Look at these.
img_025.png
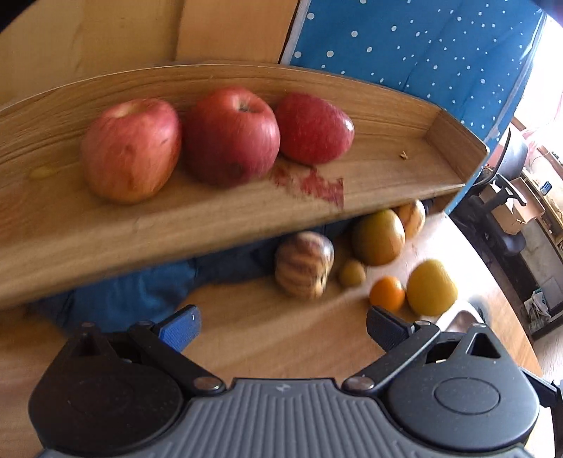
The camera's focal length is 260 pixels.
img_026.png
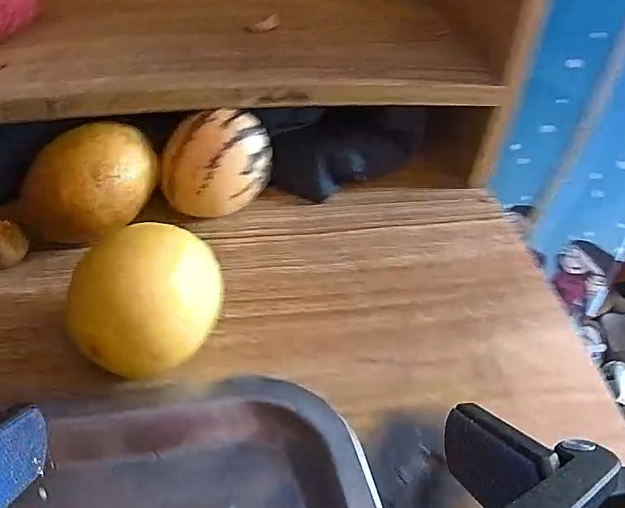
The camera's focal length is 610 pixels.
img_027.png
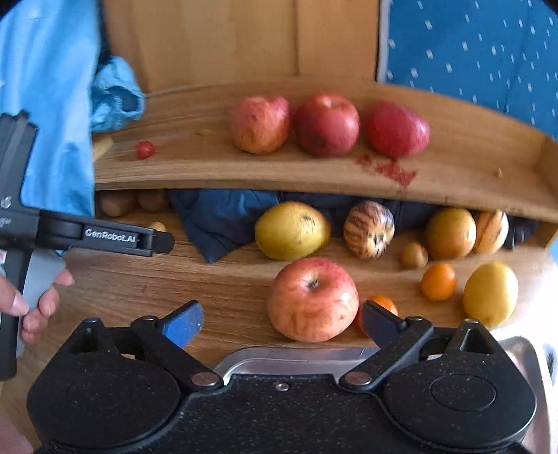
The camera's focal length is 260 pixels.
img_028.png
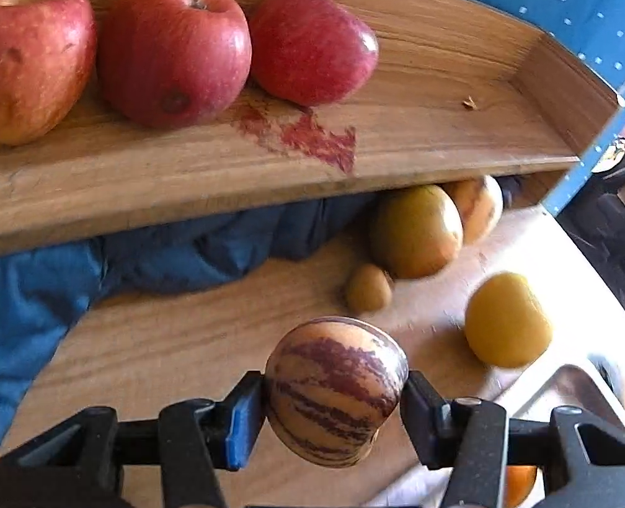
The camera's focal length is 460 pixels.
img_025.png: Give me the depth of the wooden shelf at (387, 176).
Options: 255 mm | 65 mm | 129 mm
255 mm
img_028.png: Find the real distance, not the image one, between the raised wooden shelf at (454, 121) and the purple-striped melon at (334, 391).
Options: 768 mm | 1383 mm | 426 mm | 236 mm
236 mm
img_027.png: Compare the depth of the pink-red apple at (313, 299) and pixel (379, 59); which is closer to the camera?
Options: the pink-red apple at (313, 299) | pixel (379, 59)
the pink-red apple at (313, 299)
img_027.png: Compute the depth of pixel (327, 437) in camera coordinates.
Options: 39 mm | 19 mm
39 mm
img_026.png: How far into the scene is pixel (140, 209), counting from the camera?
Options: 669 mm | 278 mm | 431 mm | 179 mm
278 mm
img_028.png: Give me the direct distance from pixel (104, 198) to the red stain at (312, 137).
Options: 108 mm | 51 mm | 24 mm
108 mm
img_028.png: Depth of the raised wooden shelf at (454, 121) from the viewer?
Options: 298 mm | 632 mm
298 mm
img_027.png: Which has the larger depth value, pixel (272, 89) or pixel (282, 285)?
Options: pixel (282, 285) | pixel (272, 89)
pixel (272, 89)
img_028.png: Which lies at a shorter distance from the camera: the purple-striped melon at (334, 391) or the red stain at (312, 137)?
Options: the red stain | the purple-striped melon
the purple-striped melon
